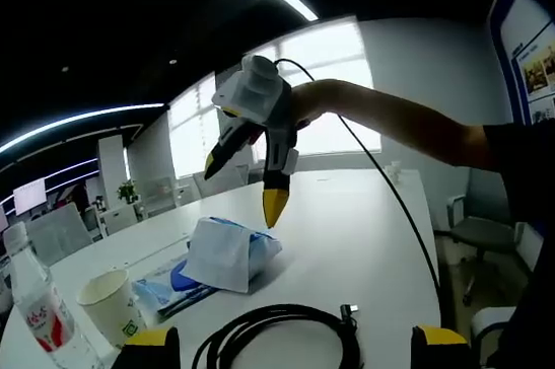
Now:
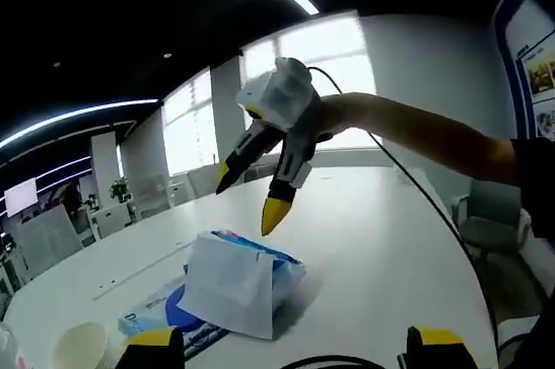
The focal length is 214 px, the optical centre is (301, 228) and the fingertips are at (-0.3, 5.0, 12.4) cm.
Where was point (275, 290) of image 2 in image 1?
[252, 257]
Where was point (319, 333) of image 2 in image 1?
[284, 290]
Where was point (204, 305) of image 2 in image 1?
[200, 271]
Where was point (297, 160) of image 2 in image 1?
[283, 149]
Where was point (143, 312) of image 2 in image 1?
[152, 279]
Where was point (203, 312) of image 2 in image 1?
[199, 276]
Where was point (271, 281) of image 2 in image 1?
[248, 249]
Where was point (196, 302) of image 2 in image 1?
[194, 269]
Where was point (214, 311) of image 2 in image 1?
[207, 275]
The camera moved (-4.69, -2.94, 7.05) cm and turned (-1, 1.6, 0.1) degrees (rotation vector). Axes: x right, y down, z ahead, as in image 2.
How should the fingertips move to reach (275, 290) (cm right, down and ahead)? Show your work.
Match in image 1: (252, 257)
Lens distortion: small
Corrected for the turn = (252, 257) rotated by (1, -1.6, -0.1) degrees = (246, 253)
Shift in y = 253 - 290 = -37 px
Pixels from centre = 253 - 228 = 25 px
Depth = (focal length * move down - pixels from centre * move ahead) / shift = (214 * (-2.94) - 25 * 7.05) / (-37) = (-629.16 - 176.25) / (-37) = -805.41 / (-37) = 21.8 cm
Right of the camera ≈ -2.7 cm
Down from the camera ≈ 6.5 cm
From the fingertips = (right, down, depth) - fingertips = (-2.7, 6.5, 21.8) - (-0.3, 5.0, 12.4) = (-2.4, 1.5, 9.4) cm
Between the fingers? no
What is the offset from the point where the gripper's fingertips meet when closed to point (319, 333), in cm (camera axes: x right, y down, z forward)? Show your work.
Match in image 1: (284, 290)
Lens distortion: too large to triangulate
Depth by eye ≈ 19.6 cm
Right of the camera ≈ 1.8 cm
Down from the camera ≈ 10.5 cm
From the fingertips = (right, down, depth) - fingertips = (1.8, 10.5, 19.6) - (-0.3, 5.0, 12.4) = (2.1, 5.5, 7.2) cm
Between the fingers? no
